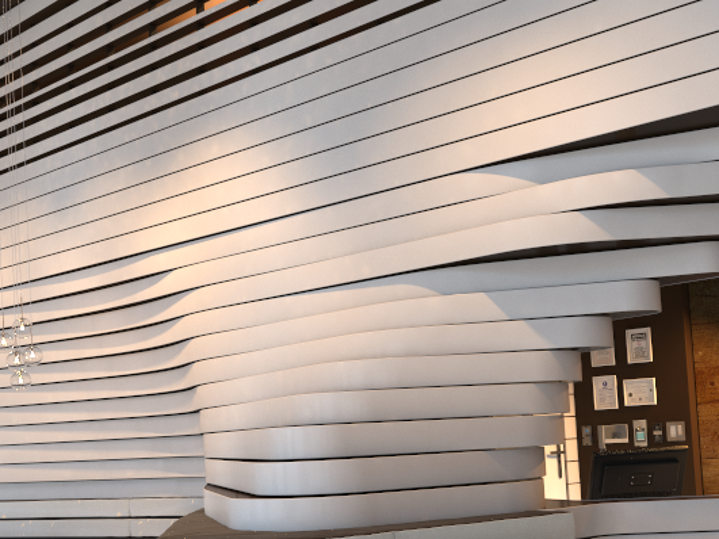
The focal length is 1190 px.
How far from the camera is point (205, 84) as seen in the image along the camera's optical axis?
8.82 metres

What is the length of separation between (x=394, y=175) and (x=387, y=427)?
1.83m

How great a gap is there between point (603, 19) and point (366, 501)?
282 centimetres

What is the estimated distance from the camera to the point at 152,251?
9.28m

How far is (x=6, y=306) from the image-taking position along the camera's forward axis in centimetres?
1068

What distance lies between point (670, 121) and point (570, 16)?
822 mm

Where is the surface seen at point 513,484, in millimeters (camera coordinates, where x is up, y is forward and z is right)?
(-1174, 6582, 838)

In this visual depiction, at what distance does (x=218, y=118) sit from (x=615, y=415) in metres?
3.89

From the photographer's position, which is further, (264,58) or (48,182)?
(48,182)

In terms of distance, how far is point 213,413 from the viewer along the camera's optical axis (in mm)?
8314

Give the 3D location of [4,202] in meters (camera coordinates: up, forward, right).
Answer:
(0.62, 10.72, -3.24)

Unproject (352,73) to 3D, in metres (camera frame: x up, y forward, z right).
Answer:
(1.24, 7.80, -0.05)

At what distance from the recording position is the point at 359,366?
674 cm

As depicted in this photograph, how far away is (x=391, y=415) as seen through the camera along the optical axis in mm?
6528

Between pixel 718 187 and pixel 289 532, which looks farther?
pixel 718 187

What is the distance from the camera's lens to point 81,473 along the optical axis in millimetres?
10579

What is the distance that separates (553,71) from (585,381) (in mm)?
3750

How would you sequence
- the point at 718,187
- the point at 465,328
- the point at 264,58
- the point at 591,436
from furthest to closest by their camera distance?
the point at 591,436 → the point at 264,58 → the point at 465,328 → the point at 718,187

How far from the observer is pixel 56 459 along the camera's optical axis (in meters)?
10.7

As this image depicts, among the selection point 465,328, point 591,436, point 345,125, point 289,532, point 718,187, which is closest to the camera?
point 289,532

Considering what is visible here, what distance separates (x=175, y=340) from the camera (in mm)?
9132

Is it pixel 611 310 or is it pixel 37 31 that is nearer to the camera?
pixel 611 310

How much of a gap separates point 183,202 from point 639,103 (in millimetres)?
3736
